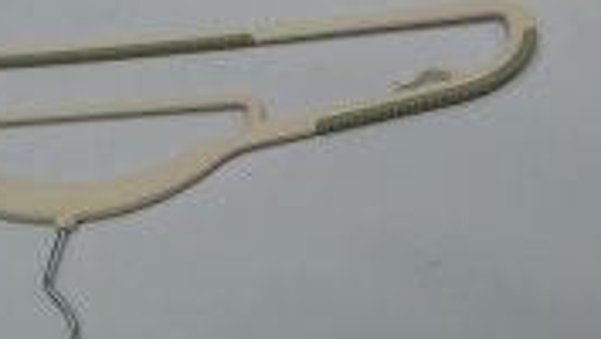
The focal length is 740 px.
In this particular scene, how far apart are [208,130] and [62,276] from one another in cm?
9.3

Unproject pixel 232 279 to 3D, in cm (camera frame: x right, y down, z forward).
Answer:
(-2.4, 3.8, 25.8)

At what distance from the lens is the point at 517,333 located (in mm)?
237

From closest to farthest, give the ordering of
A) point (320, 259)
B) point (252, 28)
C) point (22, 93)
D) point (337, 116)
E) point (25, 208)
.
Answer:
point (320, 259) < point (25, 208) < point (337, 116) < point (22, 93) < point (252, 28)

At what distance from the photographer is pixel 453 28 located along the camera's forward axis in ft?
1.20

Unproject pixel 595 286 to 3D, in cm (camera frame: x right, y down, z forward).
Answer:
(9.5, 3.8, 24.9)

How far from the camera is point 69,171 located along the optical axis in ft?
1.00

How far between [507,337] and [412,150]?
92 mm

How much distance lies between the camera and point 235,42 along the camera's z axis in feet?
1.20

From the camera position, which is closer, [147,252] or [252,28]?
[147,252]

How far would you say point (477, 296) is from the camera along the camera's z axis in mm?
248

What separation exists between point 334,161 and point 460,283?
0.246 ft

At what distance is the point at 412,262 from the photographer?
26.0 cm

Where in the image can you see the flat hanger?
(113, 106)

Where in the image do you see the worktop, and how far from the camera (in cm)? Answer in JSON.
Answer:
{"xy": [470, 306], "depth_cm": 24.5}

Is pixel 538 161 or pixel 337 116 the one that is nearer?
pixel 538 161

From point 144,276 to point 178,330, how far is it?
1.09 inches

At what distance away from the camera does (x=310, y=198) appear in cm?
28.5

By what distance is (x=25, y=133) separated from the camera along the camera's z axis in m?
0.32
